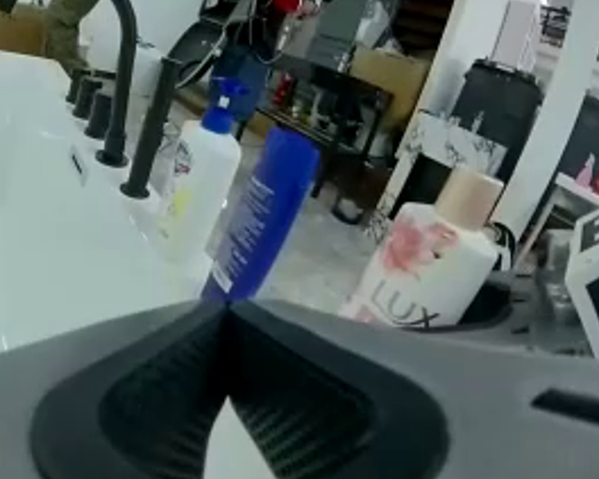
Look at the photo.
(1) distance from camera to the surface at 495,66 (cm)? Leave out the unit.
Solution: 209.9
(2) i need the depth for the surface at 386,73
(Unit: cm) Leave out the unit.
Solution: 236.8
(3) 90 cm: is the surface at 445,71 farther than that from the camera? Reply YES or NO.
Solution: YES.
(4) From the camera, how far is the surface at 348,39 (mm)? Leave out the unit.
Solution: 2713
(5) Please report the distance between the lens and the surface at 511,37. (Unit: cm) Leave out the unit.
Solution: 278.7
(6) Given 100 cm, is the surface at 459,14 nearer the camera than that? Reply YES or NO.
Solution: NO.
